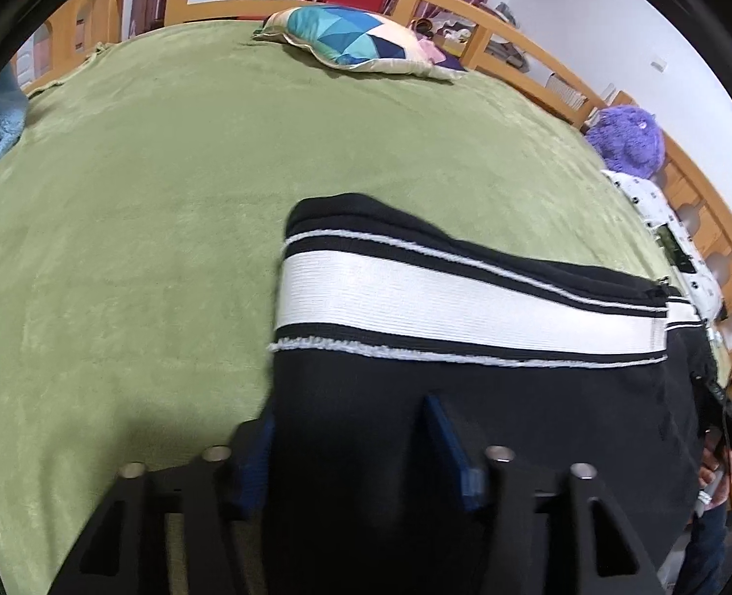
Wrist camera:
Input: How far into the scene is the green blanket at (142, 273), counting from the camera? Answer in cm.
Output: Around 11.7 cm.
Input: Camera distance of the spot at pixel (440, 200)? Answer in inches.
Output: It's roughly 8.6 in from the lens.
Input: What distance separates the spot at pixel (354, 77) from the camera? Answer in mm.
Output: The camera is 359 mm from the spot at pixel (354, 77).
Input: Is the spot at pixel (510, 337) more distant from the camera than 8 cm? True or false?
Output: true
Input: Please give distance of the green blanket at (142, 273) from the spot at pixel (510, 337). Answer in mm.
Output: I get 184 mm.
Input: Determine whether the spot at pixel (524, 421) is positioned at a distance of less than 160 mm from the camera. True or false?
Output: true
